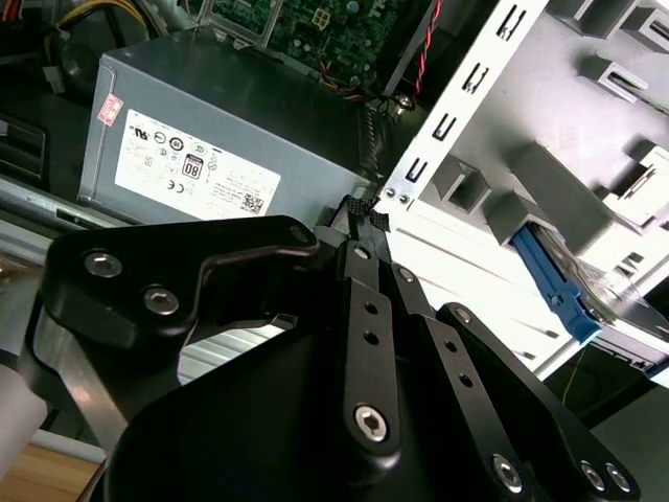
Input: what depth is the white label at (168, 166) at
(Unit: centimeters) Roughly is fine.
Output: Approximately 21 centimeters
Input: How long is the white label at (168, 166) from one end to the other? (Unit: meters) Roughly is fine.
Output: Approximately 0.08 meters
